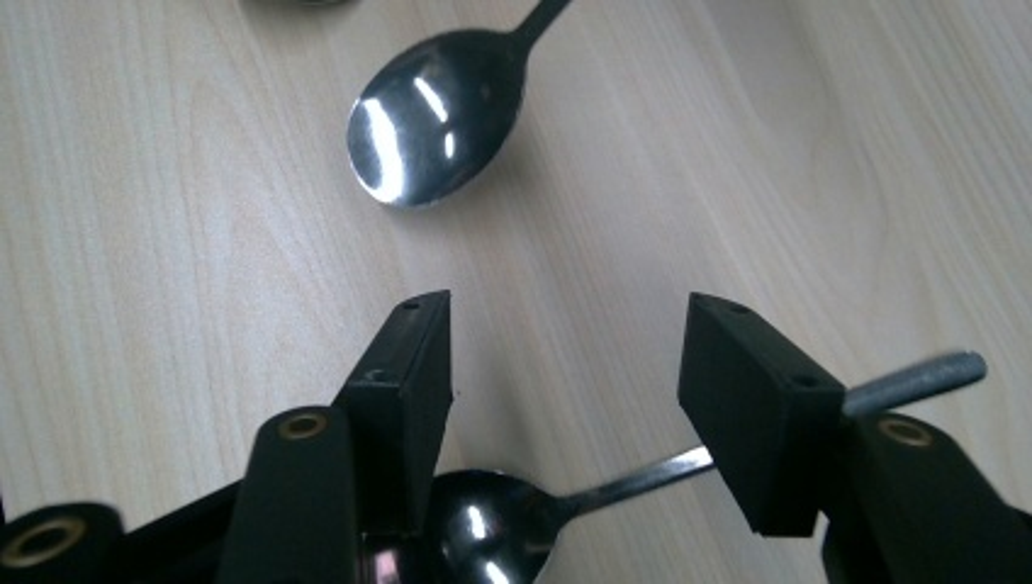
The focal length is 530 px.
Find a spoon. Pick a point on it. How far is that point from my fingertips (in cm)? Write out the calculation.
Where the fingertips would meet: pixel (557, 322), depth ≈ 11.2 cm
Spoon: pixel (434, 110), depth ≈ 12.8 cm
Forward = object depth - fingertip depth = 12.8 - 11.2 = 1.6 cm
Right of the fingertips ≈ -2.8 cm
Down from the fingertips ≈ -5.0 cm
Distance = √(forward² + right² + down²) = √(1.6² + (-2.8)² + (-5.0)²) = 5.9 cm
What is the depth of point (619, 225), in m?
0.157
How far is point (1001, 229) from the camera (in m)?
0.172
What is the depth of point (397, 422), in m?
0.072
